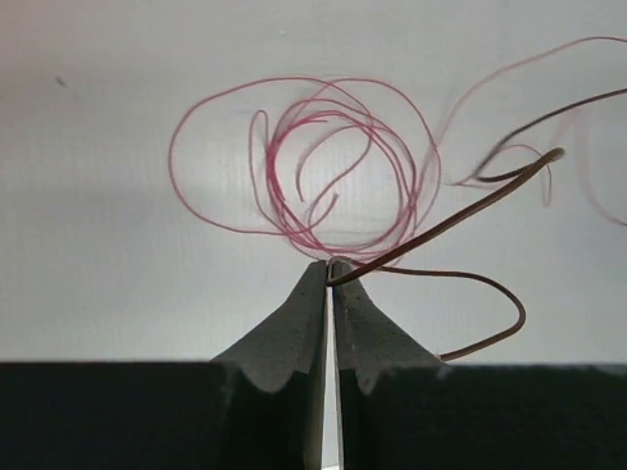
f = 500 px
**Estimate depth: the spot at pixel column 381, row 10. No need to be exact.**
337mm

**How much is the distance from the spot at pixel column 398, row 210 to the spot at pixel column 164, row 67? No need to be exact.**
182mm

**For the spot at pixel column 398, row 210 and the spot at pixel column 45, row 191, which is farther from the camera?**
The spot at pixel column 398, row 210

